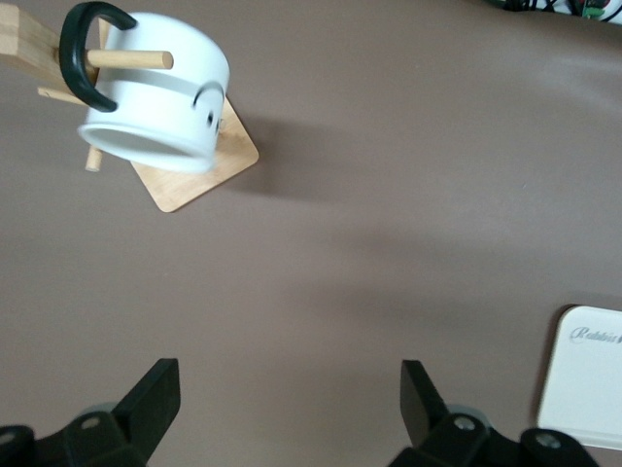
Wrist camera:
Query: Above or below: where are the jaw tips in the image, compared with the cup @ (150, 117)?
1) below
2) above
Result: 1) below
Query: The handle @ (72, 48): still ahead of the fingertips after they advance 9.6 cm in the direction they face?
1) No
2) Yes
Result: 1) No
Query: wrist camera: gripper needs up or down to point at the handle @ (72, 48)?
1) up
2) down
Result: 1) up
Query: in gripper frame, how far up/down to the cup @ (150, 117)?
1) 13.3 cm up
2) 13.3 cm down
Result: 1) 13.3 cm up
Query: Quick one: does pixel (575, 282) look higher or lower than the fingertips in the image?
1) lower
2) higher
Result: 2) higher
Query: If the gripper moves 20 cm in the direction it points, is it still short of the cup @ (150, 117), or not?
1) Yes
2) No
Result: 2) No
